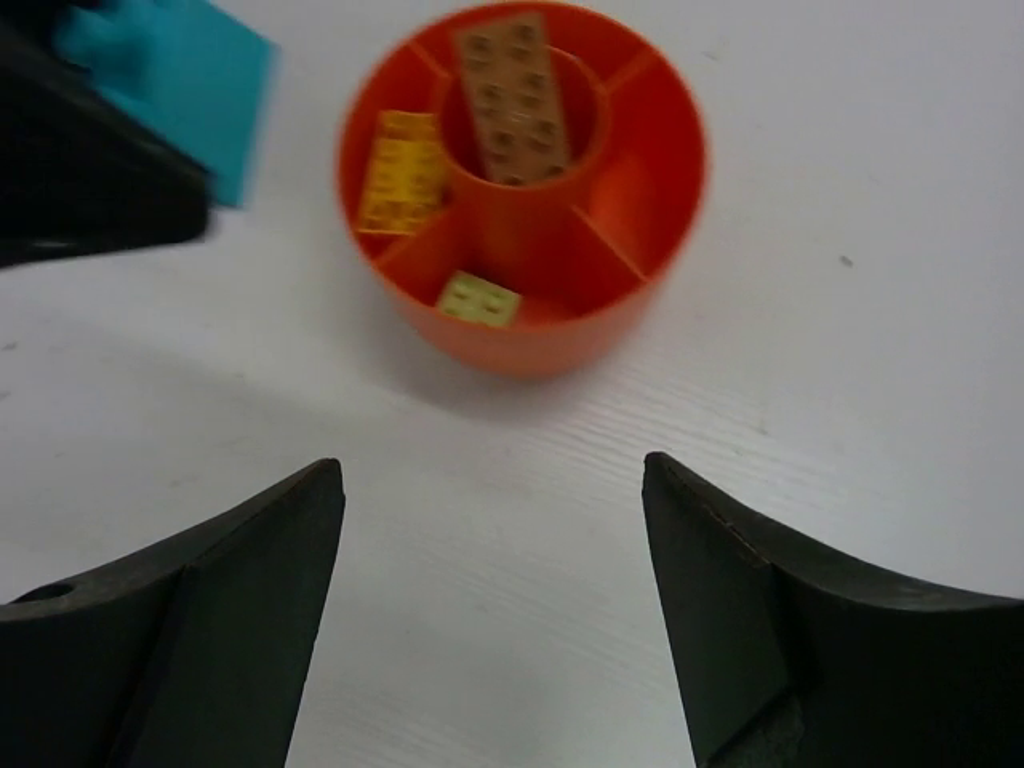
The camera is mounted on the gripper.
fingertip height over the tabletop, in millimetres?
165 mm.
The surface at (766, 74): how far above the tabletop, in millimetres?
0 mm.
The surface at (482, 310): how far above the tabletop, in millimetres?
48 mm.
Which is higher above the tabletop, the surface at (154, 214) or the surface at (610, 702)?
The surface at (154, 214).
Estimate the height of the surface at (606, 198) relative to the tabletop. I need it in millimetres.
24 mm.
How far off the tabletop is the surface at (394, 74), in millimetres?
89 mm.
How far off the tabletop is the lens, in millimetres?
314 mm.
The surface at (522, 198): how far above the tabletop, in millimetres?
113 mm.
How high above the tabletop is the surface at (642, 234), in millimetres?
24 mm.
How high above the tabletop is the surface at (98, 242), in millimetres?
224 mm.
